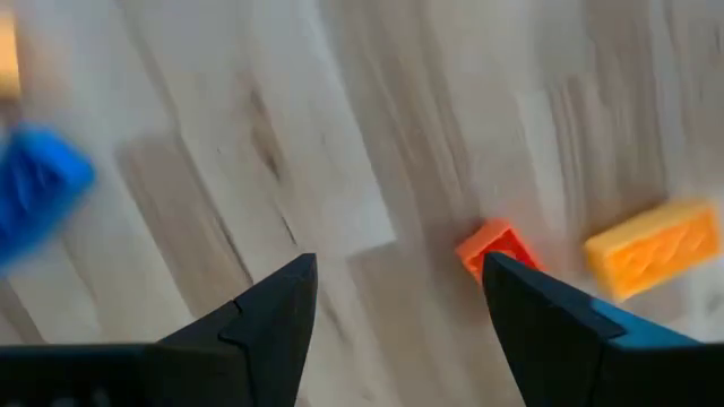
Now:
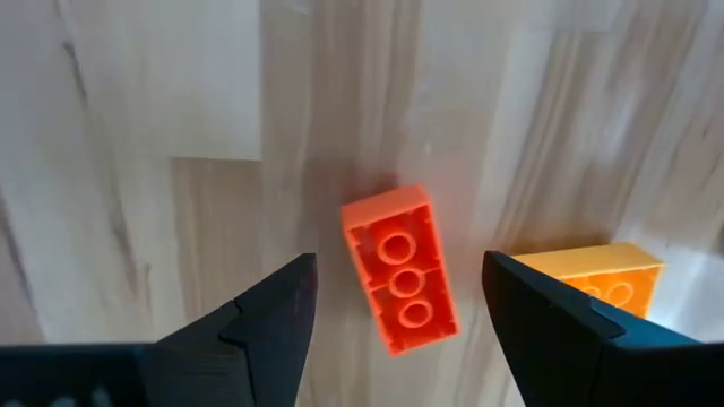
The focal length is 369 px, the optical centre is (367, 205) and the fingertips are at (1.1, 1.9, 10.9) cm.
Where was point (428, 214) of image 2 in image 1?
[513, 233]
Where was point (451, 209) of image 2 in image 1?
[529, 223]
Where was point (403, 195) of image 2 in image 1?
[491, 227]
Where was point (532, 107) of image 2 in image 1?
[555, 136]
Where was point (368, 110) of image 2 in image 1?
[450, 184]
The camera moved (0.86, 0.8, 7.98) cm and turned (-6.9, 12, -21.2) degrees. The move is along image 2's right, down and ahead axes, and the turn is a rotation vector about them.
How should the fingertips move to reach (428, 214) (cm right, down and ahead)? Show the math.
In image 1: (513, 233)
Lens distortion: small
Without the rotation = (513, 233) rotated by (6.9, -12, 21.2) degrees = (419, 223)
Parallax in x = 419 - 428 = -9 px, too small to triangulate
Depth ~ 13.2 cm
Right of the camera = (x - centre x) * depth / focal length = (428 - 367) * 13.2 / 369 = 2.2 cm
Down from the camera = (y - centre y) * depth / focal length = (214 - 205) * 13.2 / 369 = 0.3 cm
From the fingertips = (right, down, depth) - fingertips = (2.2, 0.3, 13.2) - (1.1, 1.9, 10.9) = (1.1, -1.6, 2.3) cm
Between the fingers? no
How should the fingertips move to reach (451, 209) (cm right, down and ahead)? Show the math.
In image 1: (529, 223)
Lens distortion: small
Without the rotation = (529, 223) rotated by (6.9, -12, 21.2) degrees = (436, 220)
Parallax in x = 436 - 451 = -15 px
Pixels from centre = 436 - 367 = 69 px
Depth = (focal length * move right - pixels from centre * move ahead) / parallax = (369 * 0.86 - 69 * 7.98) / (-15) = (317.34 - 550.62) / (-15) = -233.28 / (-15) = 15.6 cm
Right of the camera = (x - centre x) * depth / focal length = (451 - 367) * 15.6 / 369 = 3.6 cm
Down from the camera = (y - centre y) * depth / focal length = (209 - 205) * 15.6 / 369 = 0.2 cm
From the fingertips = (right, down, depth) - fingertips = (3.6, 0.2, 15.6) - (1.1, 1.9, 10.9) = (2.5, -1.7, 4.7) cm
Between the fingers? no
